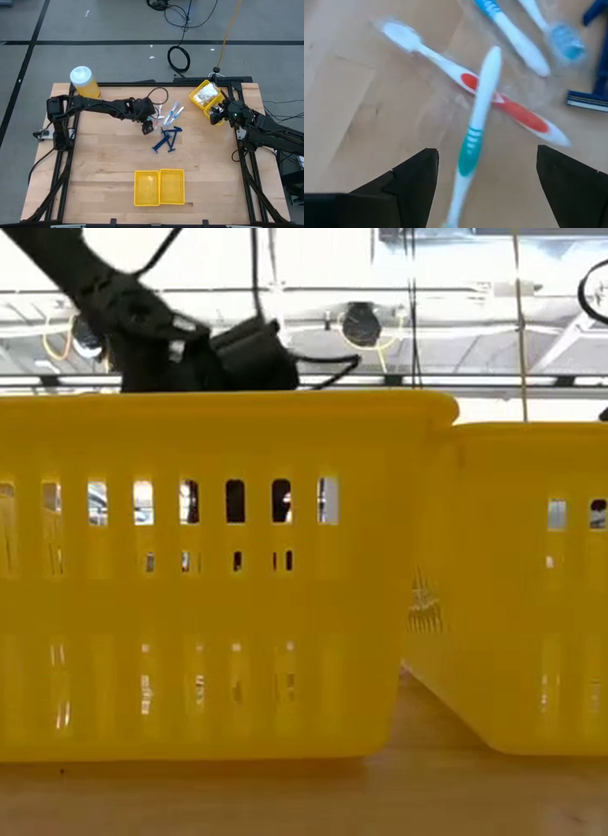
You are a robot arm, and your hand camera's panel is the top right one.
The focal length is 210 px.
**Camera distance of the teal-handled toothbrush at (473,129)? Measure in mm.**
136 millimetres

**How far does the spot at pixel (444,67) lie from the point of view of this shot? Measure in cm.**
15.0 centimetres

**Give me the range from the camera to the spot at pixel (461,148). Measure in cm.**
13.7 centimetres

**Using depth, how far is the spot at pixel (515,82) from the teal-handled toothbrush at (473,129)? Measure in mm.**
50 millimetres

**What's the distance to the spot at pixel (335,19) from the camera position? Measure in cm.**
18.7 centimetres

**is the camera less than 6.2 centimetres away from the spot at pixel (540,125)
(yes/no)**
no

